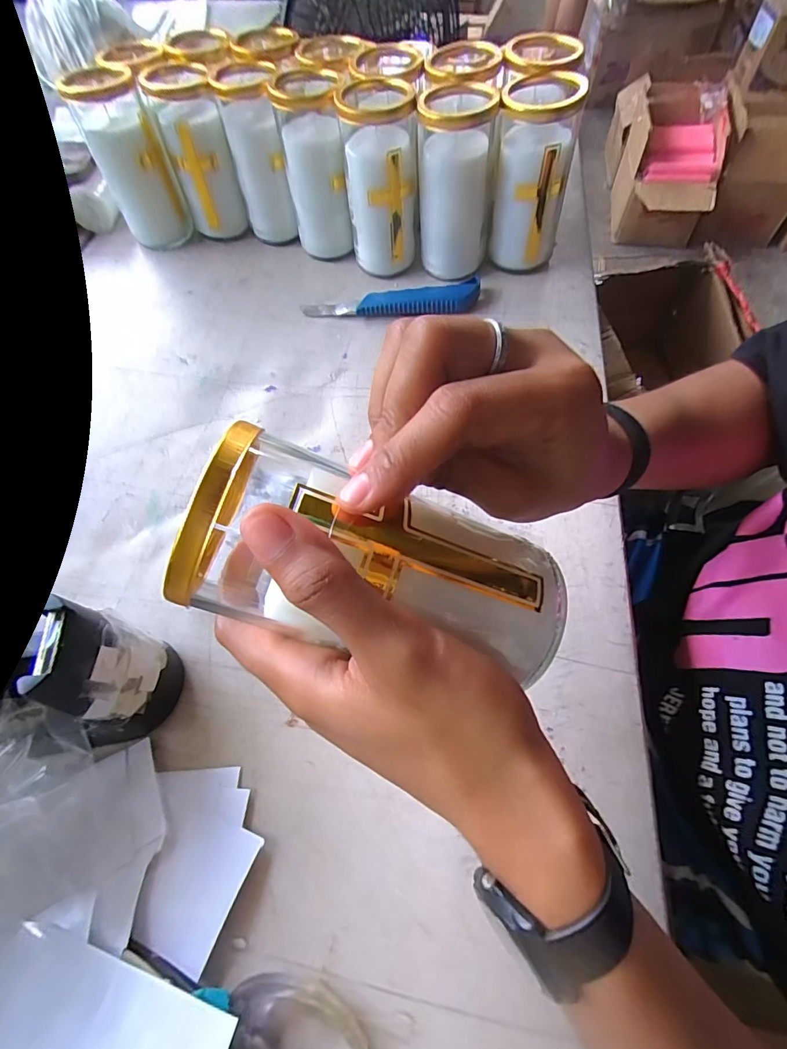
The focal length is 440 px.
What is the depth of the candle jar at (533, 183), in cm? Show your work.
Edges: (548, 71), (507, 271)
Physical size ≈ 19.2 cm
Size in pixels = √((548 − 507)² + (271 − 71)²) = 204 px
Distance from the camera = focal length × physical size / size in pixels = 440 × 19.2 / 204 = 41.4 cm
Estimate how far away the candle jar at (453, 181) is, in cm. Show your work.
Edges: (457, 83), (457, 281)
Physical size ≈ 18.7 cm
Size in pixels = 281 − 83 = 198 px
Distance from the camera = focal length × physical size / size in pixels = 440 × 18.7 / 198 = 41.6 cm
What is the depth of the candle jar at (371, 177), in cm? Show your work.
Edges: (373, 77), (381, 278)
Physical size ≈ 19.5 cm
Size in pixels = √((381 − 373)² + (278 − 77)²) = 201 px
Distance from the camera = focal length × physical size / size in pixels = 440 × 19.5 / 201 = 42.7 cm
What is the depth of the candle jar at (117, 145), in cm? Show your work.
Edges: (87, 66), (181, 246)
Physical size ≈ 21.3 cm
Size in pixels = √((181 − 87)² + (246 − 66)²) = 203 px
Distance from the camera = focal length × physical size / size in pixels = 440 × 21.3 / 203 = 46.2 cm
